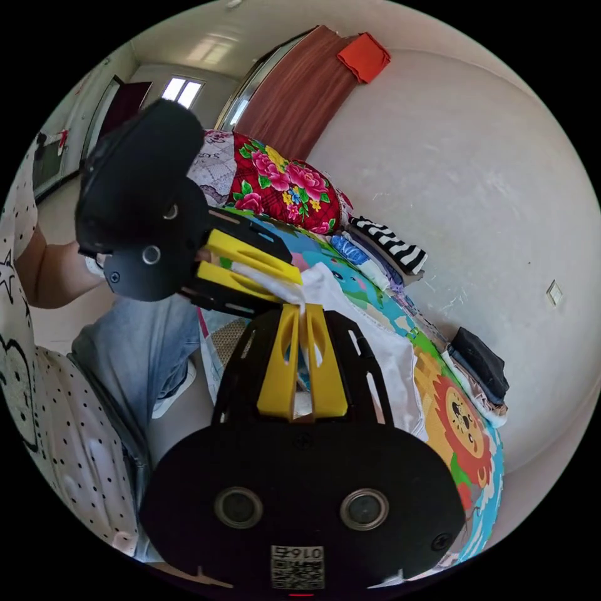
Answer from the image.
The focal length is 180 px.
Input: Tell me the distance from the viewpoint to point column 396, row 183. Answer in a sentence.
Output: The z-distance from the camera to point column 396, row 183 is 1087 mm.
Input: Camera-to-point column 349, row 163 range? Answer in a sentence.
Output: Point column 349, row 163 sits 1311 mm from the camera.
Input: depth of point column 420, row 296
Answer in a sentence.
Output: Seen from the camera, point column 420, row 296 lies at a depth of 1135 mm.
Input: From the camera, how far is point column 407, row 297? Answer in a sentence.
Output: The depth at point column 407, row 297 is 1196 mm.
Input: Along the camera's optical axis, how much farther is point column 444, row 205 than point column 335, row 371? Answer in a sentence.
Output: Measured from the camera, point column 444, row 205 sits behind point column 335, row 371 by 817 mm.
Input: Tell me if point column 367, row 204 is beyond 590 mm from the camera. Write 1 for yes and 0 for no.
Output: 1
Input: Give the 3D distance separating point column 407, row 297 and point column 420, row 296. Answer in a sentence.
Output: A string stretched from point column 407, row 297 to point column 420, row 296 would measure 97 mm.
